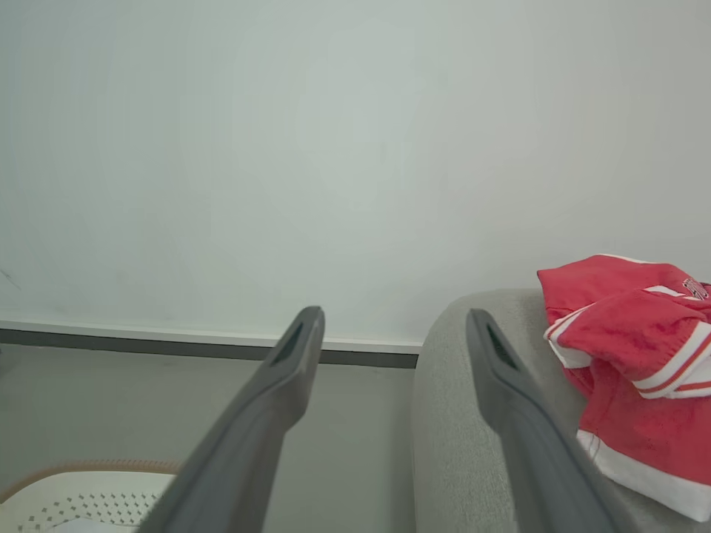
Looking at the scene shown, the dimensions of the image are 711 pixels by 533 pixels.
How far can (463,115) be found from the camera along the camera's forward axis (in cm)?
59.5

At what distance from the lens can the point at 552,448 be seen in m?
0.060

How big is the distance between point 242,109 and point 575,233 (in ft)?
2.066

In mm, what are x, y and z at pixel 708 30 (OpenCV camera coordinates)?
(539, -368, 493)

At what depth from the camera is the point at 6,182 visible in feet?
2.399

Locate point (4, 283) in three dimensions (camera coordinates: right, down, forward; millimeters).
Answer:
(-747, 36, 825)

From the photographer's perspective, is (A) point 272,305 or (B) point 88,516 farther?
(A) point 272,305

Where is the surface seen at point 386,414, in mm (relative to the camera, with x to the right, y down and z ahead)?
(58, 294, 693)

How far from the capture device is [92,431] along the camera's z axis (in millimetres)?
666

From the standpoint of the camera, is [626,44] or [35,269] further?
[35,269]

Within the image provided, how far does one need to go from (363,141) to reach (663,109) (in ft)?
1.648

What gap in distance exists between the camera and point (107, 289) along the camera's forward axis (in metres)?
0.805

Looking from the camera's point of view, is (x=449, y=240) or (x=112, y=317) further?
(x=112, y=317)

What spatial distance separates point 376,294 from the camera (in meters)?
0.748

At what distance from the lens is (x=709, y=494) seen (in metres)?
0.160

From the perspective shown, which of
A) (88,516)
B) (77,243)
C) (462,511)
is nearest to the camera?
(462,511)

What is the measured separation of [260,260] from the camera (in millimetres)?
742

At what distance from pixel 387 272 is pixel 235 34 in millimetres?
459

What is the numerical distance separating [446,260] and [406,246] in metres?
0.086

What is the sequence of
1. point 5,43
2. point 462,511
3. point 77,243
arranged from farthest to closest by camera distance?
point 77,243, point 5,43, point 462,511

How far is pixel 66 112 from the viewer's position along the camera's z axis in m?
0.669

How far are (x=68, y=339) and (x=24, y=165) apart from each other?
0.381 metres

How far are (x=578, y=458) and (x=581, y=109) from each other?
673mm
